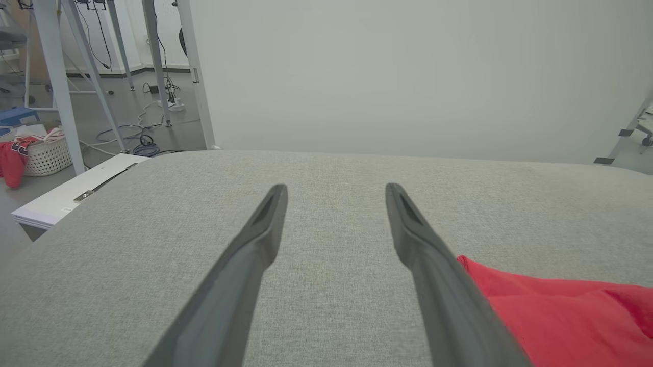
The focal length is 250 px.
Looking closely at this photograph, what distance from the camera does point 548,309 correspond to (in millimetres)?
187

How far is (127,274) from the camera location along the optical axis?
0.23 m

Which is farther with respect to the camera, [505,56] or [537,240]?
[505,56]

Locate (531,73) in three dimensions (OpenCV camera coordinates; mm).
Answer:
(495, -244, 577)

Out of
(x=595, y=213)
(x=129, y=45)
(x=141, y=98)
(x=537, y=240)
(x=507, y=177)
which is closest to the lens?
(x=537, y=240)

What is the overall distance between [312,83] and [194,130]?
44.17 inches

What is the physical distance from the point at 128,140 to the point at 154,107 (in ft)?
1.99

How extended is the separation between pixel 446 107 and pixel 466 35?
16.4 cm

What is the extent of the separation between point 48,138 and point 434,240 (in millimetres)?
1448

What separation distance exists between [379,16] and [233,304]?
2.036 feet

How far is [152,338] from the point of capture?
0.604 ft

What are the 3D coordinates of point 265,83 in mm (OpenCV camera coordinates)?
(-151, -231, 626)

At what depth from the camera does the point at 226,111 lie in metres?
0.67

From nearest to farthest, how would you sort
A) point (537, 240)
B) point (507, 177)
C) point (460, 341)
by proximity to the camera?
point (460, 341) → point (537, 240) → point (507, 177)

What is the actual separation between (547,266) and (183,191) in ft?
1.45

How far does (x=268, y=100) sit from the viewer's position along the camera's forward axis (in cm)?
65.0

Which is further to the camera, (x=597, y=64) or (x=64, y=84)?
(x=64, y=84)

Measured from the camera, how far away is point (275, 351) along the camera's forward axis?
0.596 feet

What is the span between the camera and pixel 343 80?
0.61 m

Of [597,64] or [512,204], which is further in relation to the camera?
[597,64]

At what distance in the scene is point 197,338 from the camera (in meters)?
0.05

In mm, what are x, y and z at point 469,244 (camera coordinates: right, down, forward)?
(158, 77, 269)

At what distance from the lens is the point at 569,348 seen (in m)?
0.17
